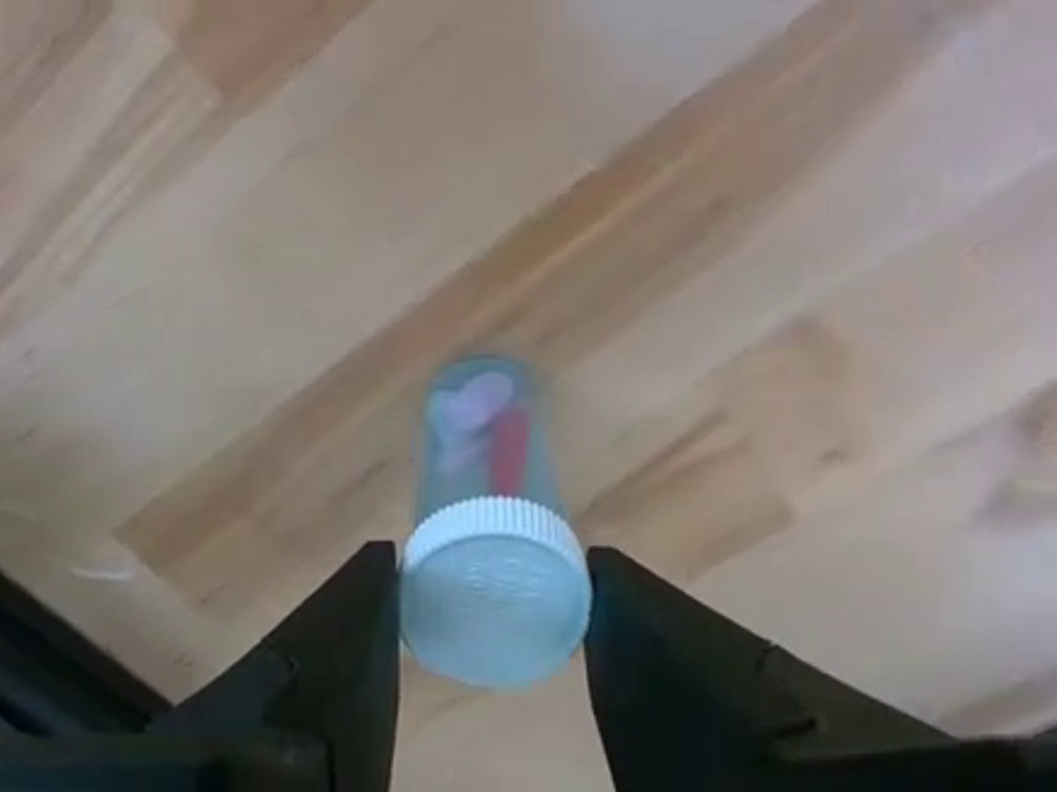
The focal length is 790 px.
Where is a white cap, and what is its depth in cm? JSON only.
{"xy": [493, 578], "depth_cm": 9.3}
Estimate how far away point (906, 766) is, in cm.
4.5
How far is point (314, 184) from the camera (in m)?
0.136
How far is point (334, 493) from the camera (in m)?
0.168
